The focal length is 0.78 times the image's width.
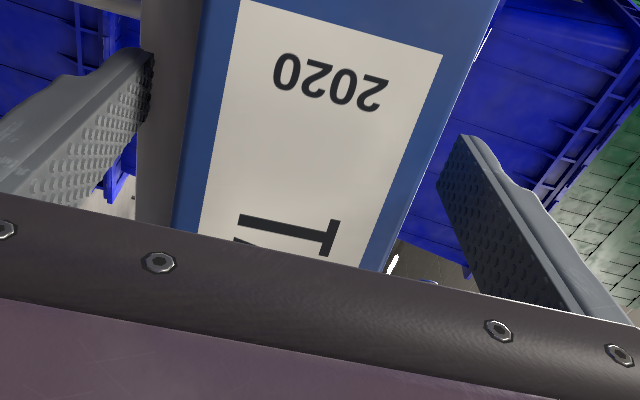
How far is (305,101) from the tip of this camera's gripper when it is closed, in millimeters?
36

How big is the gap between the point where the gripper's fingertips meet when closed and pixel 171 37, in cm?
6.6

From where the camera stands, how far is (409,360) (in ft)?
0.21

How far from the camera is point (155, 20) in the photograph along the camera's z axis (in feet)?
0.64

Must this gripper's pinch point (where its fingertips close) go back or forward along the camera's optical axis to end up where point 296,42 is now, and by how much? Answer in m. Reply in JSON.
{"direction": "back", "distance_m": 0.045}

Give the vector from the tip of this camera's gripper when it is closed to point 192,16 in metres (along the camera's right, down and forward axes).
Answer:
(-0.044, -0.043, 0.008)

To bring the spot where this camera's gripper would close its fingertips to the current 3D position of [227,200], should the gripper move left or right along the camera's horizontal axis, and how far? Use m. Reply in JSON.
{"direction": "left", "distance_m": 0.025}

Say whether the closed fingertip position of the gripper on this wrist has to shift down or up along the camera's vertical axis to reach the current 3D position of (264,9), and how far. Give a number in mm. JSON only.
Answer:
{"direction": "up", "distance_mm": 23}

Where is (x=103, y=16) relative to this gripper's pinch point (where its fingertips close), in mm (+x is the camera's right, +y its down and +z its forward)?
(-364, -286, 672)

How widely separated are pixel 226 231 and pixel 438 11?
0.314ft

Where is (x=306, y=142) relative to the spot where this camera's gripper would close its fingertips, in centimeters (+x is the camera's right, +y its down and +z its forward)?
(0.1, 1.0, -2.9)

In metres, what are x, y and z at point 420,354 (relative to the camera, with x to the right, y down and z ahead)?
(0.013, 0.021, 0.067)

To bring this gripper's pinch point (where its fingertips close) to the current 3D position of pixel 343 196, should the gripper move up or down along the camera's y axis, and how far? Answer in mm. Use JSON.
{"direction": "down", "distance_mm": 26}

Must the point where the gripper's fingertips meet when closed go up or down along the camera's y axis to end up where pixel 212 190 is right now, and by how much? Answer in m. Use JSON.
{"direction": "down", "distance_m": 0.024}

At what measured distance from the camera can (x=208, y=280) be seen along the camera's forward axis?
6.8 cm

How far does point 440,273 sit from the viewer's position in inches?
295.76

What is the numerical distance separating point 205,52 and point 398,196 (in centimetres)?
7.5

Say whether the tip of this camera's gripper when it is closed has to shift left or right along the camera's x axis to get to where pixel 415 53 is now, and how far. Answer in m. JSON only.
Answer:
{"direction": "right", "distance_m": 0.032}

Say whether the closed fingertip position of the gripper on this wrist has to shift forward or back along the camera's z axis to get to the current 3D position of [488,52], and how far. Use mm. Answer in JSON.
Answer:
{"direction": "forward", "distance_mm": 724}

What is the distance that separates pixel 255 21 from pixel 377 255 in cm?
8.9
